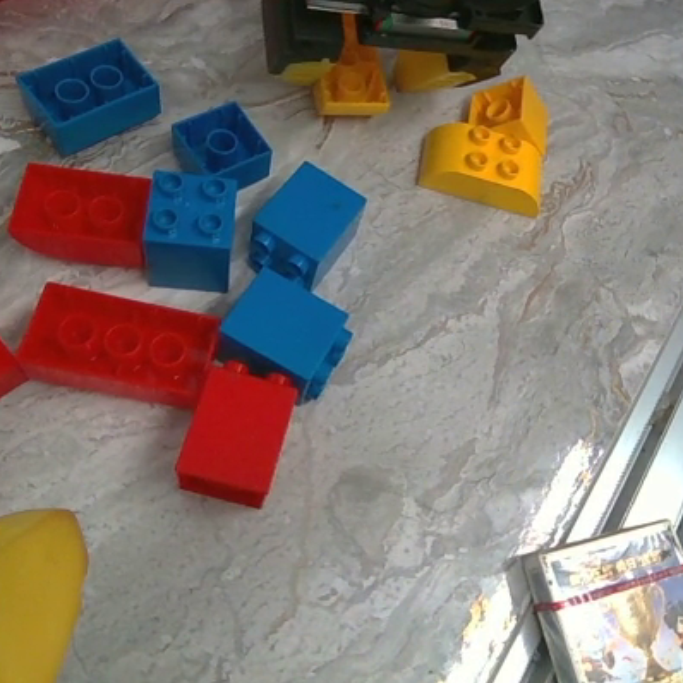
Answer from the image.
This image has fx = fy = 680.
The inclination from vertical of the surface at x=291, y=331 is 89 deg.
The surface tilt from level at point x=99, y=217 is 7 deg.
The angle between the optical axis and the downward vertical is 24 deg.
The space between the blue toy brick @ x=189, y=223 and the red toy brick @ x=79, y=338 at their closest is 1.5 centimeters.
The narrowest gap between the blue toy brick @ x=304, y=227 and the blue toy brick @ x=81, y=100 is 7.4 centimeters.
